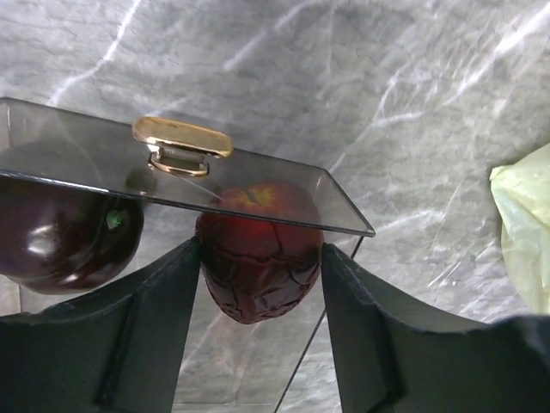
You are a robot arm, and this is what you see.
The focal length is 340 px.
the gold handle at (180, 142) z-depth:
12.2 centimeters
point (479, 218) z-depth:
23.2 centimeters
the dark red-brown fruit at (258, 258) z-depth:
13.2 centimeters
